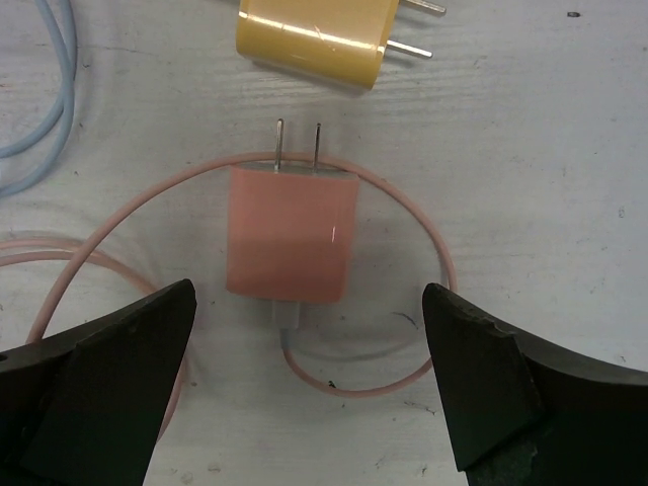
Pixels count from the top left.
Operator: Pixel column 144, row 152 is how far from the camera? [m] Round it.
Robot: It's about 0.14 m away.
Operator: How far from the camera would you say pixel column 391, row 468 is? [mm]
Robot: 190 mm from the camera.
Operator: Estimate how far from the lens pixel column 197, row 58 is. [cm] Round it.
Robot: Pixel column 197, row 58 sits about 13 cm away.
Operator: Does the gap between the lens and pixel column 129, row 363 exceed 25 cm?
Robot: no
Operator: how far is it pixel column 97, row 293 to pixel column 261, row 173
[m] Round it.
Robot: roughly 0.09 m
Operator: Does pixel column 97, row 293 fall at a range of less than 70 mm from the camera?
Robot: no
